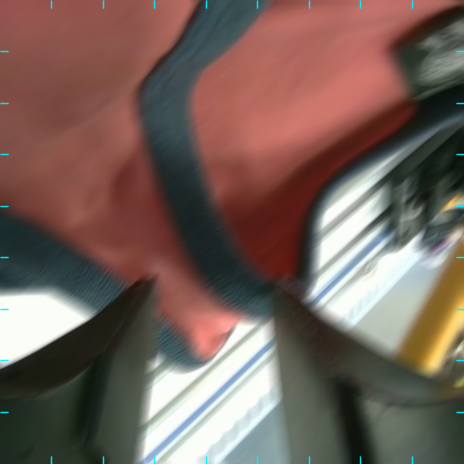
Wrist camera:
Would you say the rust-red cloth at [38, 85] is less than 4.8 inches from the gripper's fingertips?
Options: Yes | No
Yes
